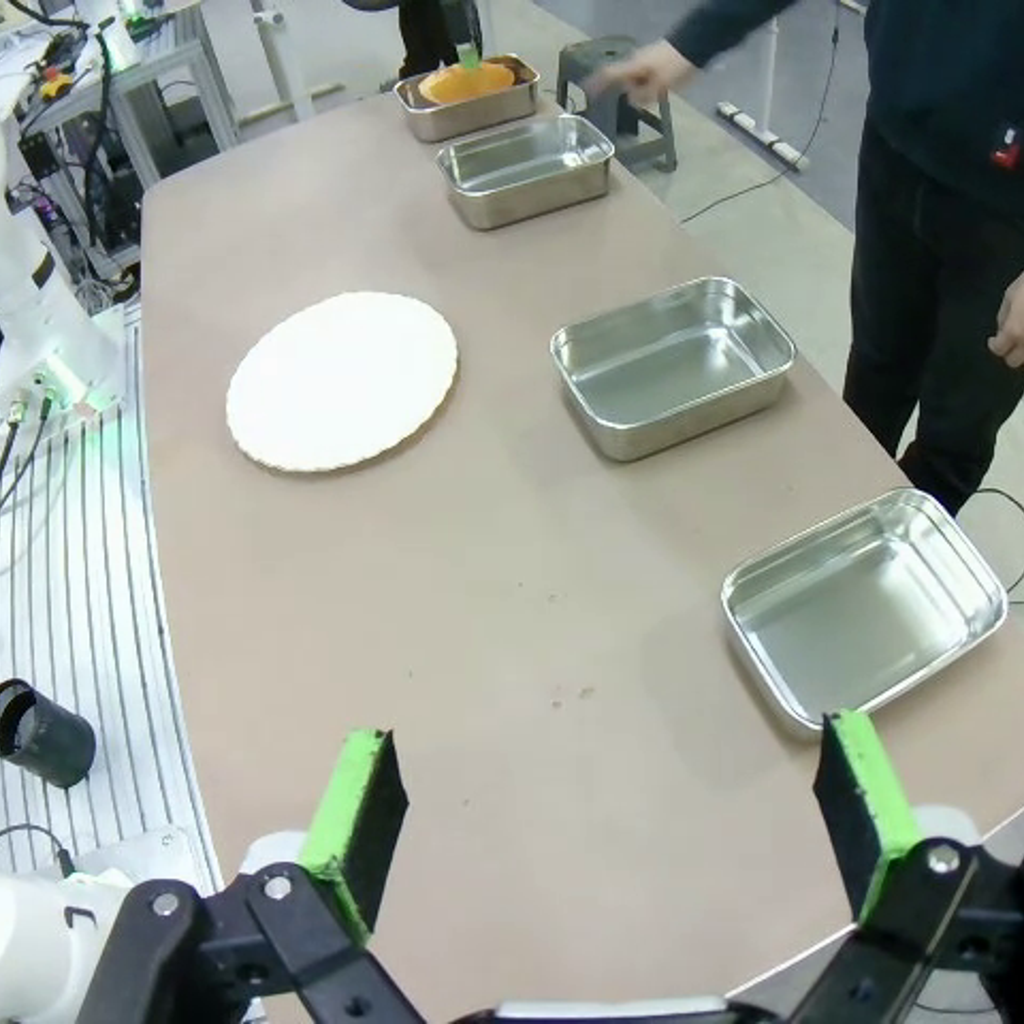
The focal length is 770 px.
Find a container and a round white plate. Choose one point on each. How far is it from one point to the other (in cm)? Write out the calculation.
Container: pixel (688, 361), depth ≈ 66.6 cm
Round white plate: pixel (346, 378), depth ≈ 68.5 cm
Gap in the image plane ≈ 31.1 cm
Depth gap = 68.5 - 66.6 = 1.9 cm
Distance = √(gap in the image plane² + depth gap²) = √(31.1² + 1.9²) = 31.2 cm
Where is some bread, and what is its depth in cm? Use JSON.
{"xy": [455, 84], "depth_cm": 94.4}
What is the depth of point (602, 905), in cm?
43.5
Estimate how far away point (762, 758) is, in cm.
47.7
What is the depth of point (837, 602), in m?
0.53
